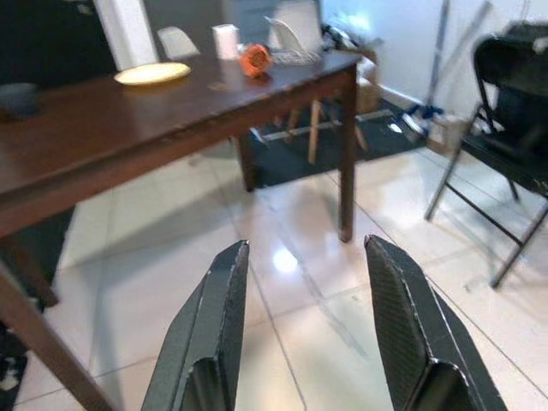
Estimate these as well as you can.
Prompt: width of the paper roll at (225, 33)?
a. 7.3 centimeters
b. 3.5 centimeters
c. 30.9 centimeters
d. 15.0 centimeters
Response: a

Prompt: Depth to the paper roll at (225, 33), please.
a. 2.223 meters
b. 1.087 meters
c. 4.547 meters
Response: b

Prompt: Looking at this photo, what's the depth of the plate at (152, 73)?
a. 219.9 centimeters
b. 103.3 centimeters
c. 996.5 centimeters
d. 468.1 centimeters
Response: b

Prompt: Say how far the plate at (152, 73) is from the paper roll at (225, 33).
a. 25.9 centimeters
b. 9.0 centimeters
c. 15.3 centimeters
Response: a

